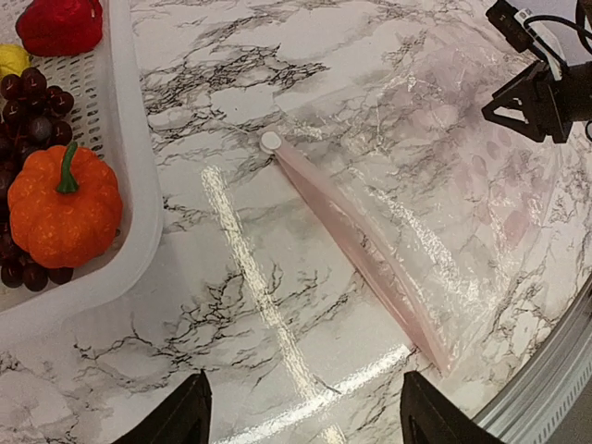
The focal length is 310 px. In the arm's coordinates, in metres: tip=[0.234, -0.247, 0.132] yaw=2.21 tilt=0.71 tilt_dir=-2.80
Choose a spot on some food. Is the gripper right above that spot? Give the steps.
Food: pixel (63, 203)
Where the gripper would land: (262, 343)
Gap right in the picture: about -0.125 m
Gap up in the picture: about 0.080 m
Picture right, in the arm's axes = (cos(yaw), sin(yaw)) = (cos(2.21), sin(2.21)) = (-0.597, 0.803)
Picture up, in the arm's axes = (-sin(yaw), cos(yaw)) = (-0.803, -0.597)
Move = gap right * picture right + gap up * picture up = -0.125 * (-0.597, 0.803) + 0.080 * (-0.803, -0.597) = (0.010, -0.148) m
New position = tip + move = (0.234, -0.247) + (0.010, -0.148) = (0.244, -0.395) m
Length of the move = sqrt(0.010^2 + (-0.148)^2) = 0.148 m
Lined up (within 0.02 m)? 0.148 >= 0.02, so no
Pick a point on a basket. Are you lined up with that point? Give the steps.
Basket: pixel (129, 185)
Where the gripper would land: (262, 343)
Gap right in the picture: about -0.069 m
Gap up in the picture: about 0.077 m
Picture right, in the arm's axes = (cos(yaw), sin(yaw)) = (cos(2.21), sin(2.21)) = (-0.597, 0.803)
Picture up, in the arm's axes = (-sin(yaw), cos(yaw)) = (-0.803, -0.597)
Move = gap right * picture right + gap up * picture up = -0.069 * (-0.597, 0.803) + 0.077 * (-0.803, -0.597) = (-0.021, -0.101) m
New position = tip + move = (0.234, -0.247) + (-0.021, -0.101) = (0.213, -0.348) m
Length of the move = sqrt((-0.021)^2 + (-0.101)^2) = 0.103 m
Lined up (within 0.02 m)? 0.103 >= 0.02, so no
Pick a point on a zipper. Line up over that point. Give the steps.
Zipper: pixel (351, 240)
Where the gripper would land: (262, 343)
Gap right in the picture: about 0.073 m
Gap up in the picture: about 0.079 m
Picture right, in the arm's axes = (cos(yaw), sin(yaw)) = (cos(2.21), sin(2.21)) = (-0.597, 0.803)
Picture up, in the arm's axes = (-sin(yaw), cos(yaw)) = (-0.803, -0.597)
Move = gap right * picture right + gap up * picture up = 0.073 * (-0.597, 0.803) + 0.079 * (-0.803, -0.597) = (-0.107, 0.011) m
New position = tip + move = (0.234, -0.247) + (-0.107, 0.011) = (0.127, -0.236) m
Length of the move = sqrt((-0.107)^2 + 0.011^2) = 0.108 m
Lined up before the move (within 0.02 m)? 0.108 >= 0.02, so no
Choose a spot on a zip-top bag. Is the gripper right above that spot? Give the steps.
Zip-top bag: pixel (453, 176)
Where the gripper would land: (262, 343)
Gap right in the picture: about 0.195 m
Gap up in the picture: about 0.149 m
Picture right, in the arm's axes = (cos(yaw), sin(yaw)) = (cos(2.21), sin(2.21)) = (-0.597, 0.803)
Picture up, in the arm's axes = (-sin(yaw), cos(yaw)) = (-0.803, -0.597)
Move = gap right * picture right + gap up * picture up = 0.195 * (-0.597, 0.803) + 0.149 * (-0.803, -0.597) = (-0.236, 0.068) m
New position = tip + move = (0.234, -0.247) + (-0.236, 0.068) = (-0.002, -0.179) m
Length of the move = sqrt((-0.236)^2 + 0.068^2) = 0.246 m
Lined up (within 0.02 m)? 0.246 >= 0.02, so no
